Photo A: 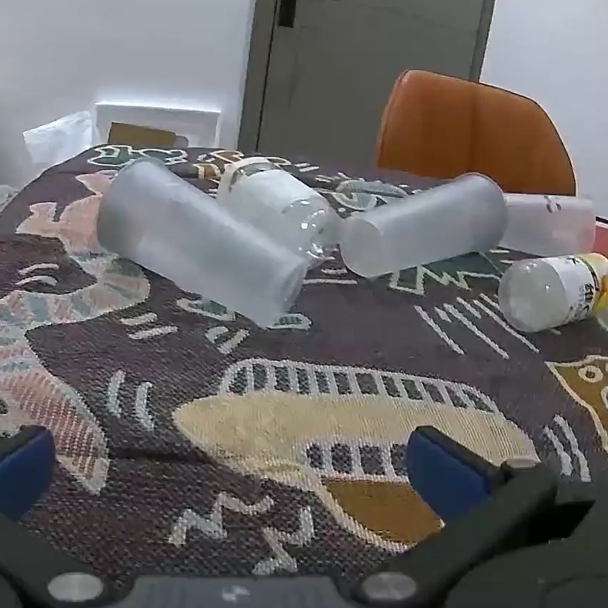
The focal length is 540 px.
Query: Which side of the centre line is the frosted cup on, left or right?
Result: Left
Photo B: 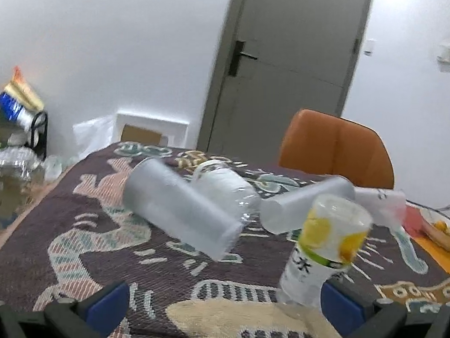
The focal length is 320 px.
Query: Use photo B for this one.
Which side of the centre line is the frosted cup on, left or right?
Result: Left
